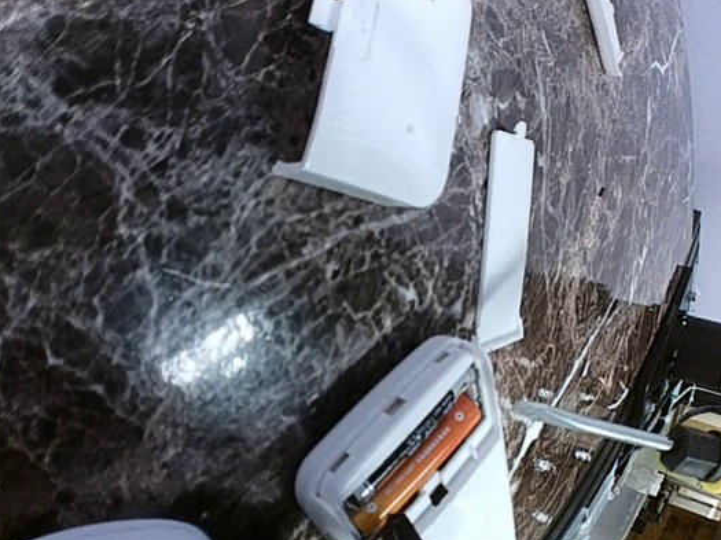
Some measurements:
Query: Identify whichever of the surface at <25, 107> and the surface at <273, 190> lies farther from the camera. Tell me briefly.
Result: The surface at <273, 190> is further away.
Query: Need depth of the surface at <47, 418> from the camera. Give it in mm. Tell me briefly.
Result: It's roughly 56 millimetres from the lens.
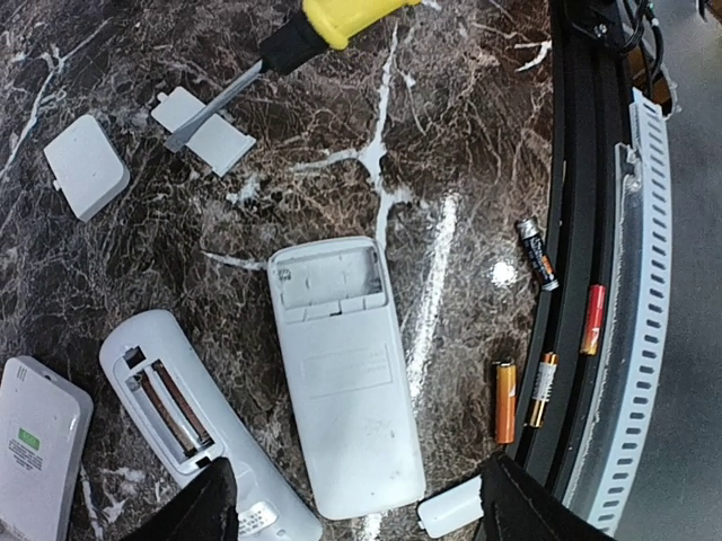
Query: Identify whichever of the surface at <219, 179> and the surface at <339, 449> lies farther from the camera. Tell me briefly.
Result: The surface at <219, 179> is further away.
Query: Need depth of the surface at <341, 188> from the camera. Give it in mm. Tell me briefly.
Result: It's roughly 195 millimetres from the lens.
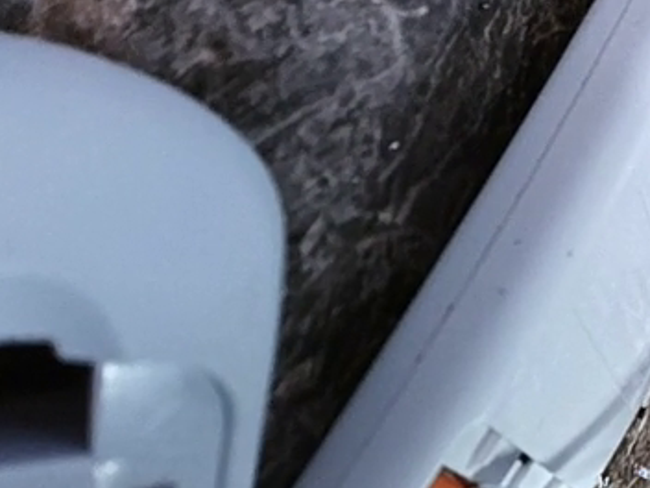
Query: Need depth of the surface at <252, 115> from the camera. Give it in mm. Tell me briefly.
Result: It's roughly 56 millimetres from the lens.
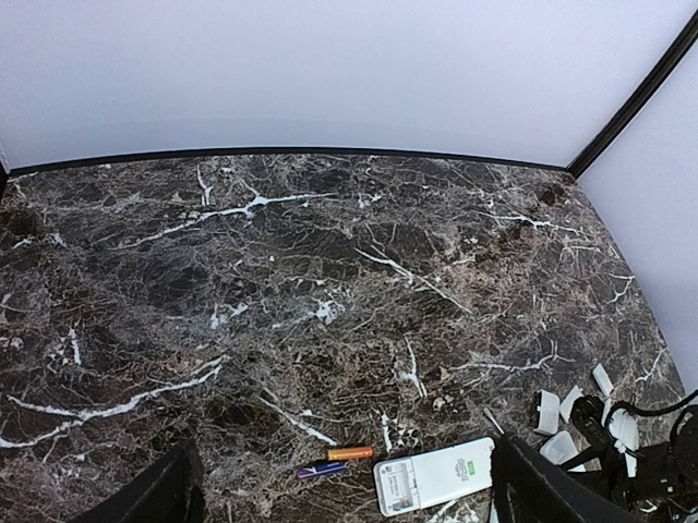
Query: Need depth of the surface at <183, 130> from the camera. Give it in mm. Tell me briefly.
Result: It's roughly 457 millimetres from the lens.
